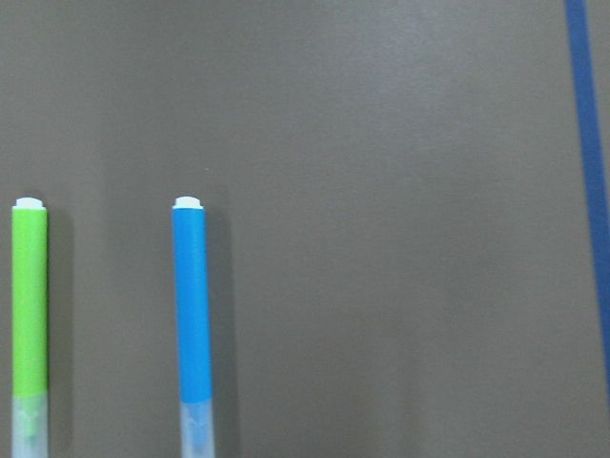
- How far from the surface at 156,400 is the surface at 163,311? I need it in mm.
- About 40 mm
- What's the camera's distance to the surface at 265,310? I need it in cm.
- About 20.2 cm
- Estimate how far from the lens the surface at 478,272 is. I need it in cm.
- About 19.6 cm
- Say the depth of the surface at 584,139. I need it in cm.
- About 19.8 cm
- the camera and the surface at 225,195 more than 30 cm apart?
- No
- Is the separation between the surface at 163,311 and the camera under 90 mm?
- No
